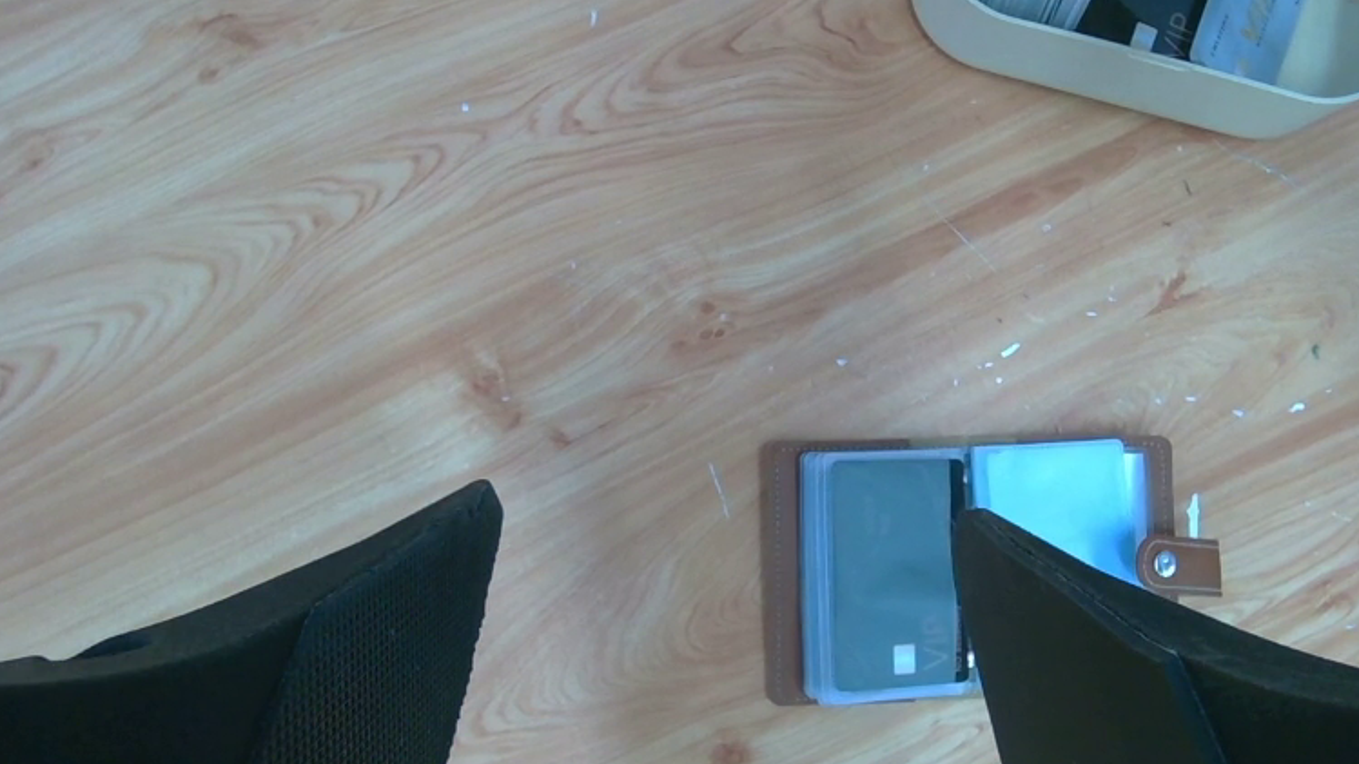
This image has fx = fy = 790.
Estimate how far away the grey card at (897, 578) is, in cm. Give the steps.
Physical size ≈ 8.5 cm
Endpoints: (895, 460), (899, 687)
Apparent size = √((899 - 895)² + (687 - 460)²) = 227 px
Distance from the camera = focal length × physical size / apparent size = 790 × 8.5 / 227 = 29.6 cm
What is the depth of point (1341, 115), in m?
0.336
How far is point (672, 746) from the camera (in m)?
0.306
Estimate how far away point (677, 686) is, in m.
0.308
